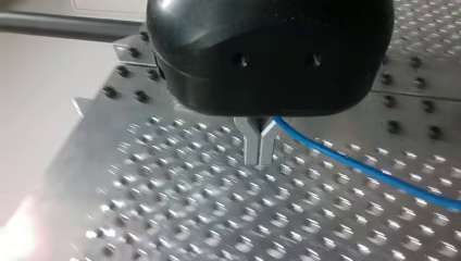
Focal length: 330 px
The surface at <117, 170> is 0 mm above the tabletop.
